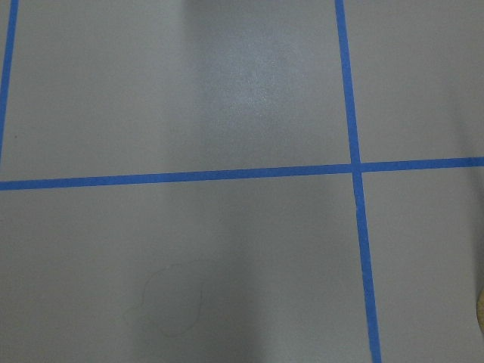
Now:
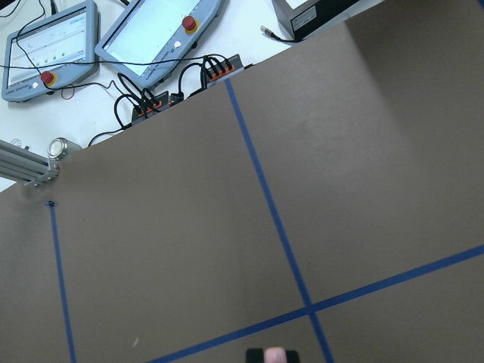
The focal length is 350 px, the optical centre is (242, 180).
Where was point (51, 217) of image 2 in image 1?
out of view
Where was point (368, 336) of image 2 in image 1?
[41, 232]
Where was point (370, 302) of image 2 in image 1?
[60, 197]
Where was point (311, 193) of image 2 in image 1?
[57, 60]
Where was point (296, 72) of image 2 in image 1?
out of view
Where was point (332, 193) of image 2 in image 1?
[78, 69]
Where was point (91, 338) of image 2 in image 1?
out of view
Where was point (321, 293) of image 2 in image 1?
[14, 173]
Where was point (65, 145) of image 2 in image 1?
out of view
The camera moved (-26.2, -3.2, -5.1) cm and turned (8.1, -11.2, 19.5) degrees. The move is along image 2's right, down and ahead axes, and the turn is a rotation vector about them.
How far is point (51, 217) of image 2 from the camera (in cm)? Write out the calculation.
Match in image 1: out of view, so can't triangulate
Depth by eye ≈ 66.1 cm
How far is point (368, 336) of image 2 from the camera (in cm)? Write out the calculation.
Match in image 1: (41, 232)
Lens distortion: small
Corrected for the turn = (41, 232) rotated by (-8.1, 11.2, -19.5) degrees = (151, 328)
Shift in x = 151 - 368 = -217 px
Pixels from centre = 151 - 242 = -91 px
Depth = (focal length * move right - pixels from centre * move ahead) / shift = (350 * (-26.2) - (-91) * (-5.1)) / (-217) = (-9170 - 464.1) / (-217) = -9634.1 / (-217) = 44.4 cm
